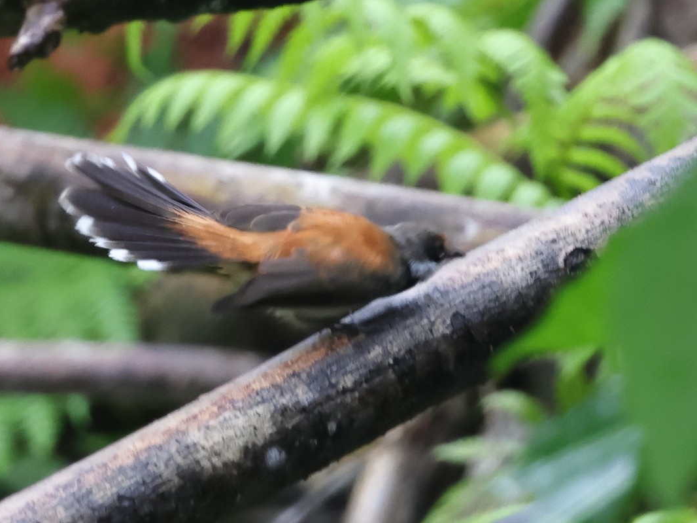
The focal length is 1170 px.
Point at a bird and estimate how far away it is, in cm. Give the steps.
Position in the image: (250, 241)
Edge pixels: (59, 200), (426, 275)
Span in the image = sqrt((426 - 59)**2 + (275 - 200)**2) = 375 px
Physical span ~ 13.1 cm
Depth = focal length * physical span / span in the image = 1170 * 13.1 / 375 = 40.9 cm
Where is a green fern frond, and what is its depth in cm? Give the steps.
Position in the image: (328, 131)
Edge pixels: (146, 90), (544, 191)
Span in the image = sqrt((544 - 146)**2 + (191 - 90)**2) = 411 px
Physical span ~ 22.9 cm
Depth = focal length * physical span / span in the image = 1170 * 22.9 / 411 = 65.2 cm
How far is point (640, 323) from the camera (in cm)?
18.8
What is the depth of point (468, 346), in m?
0.37
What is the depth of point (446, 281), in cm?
38.6
